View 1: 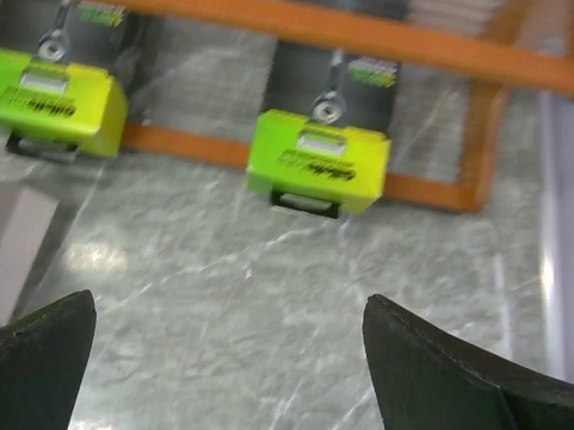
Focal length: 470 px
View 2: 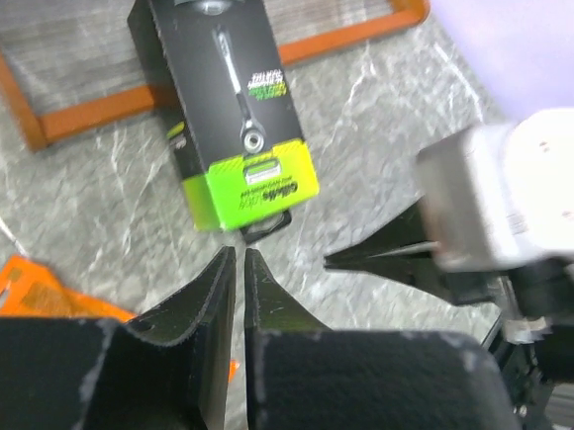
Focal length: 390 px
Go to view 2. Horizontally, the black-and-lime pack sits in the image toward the left.
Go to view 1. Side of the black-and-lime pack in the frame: left.
